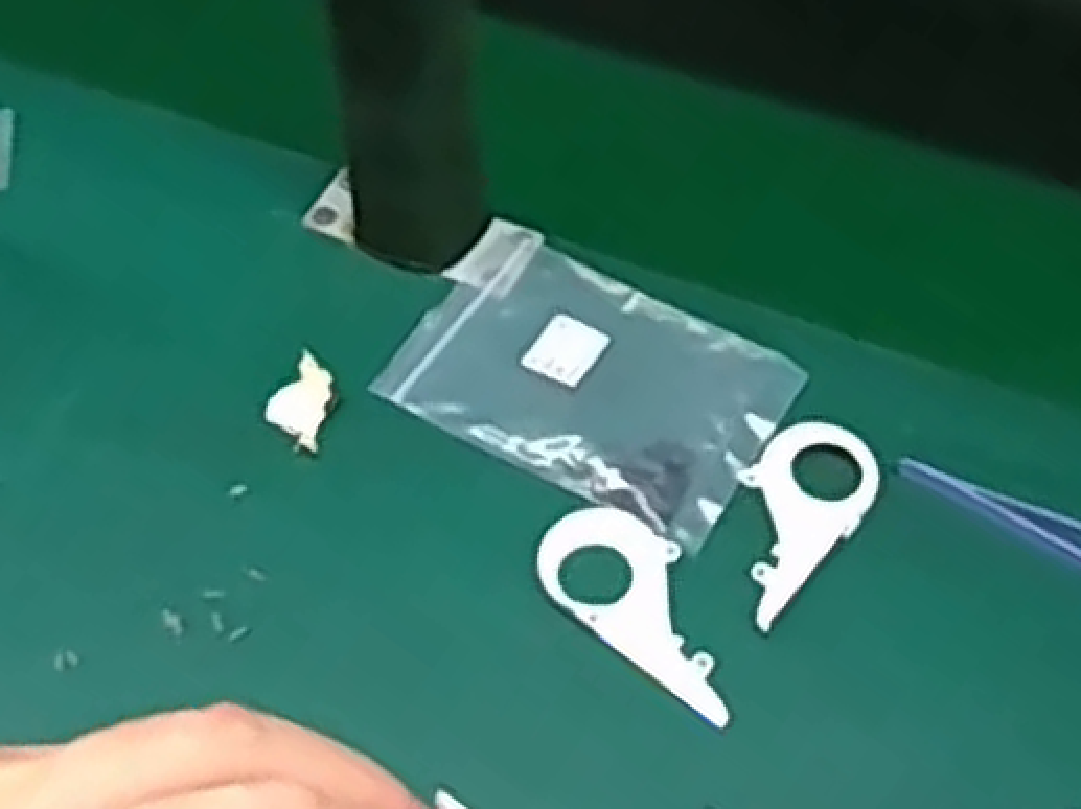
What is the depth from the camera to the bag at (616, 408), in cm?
61.1
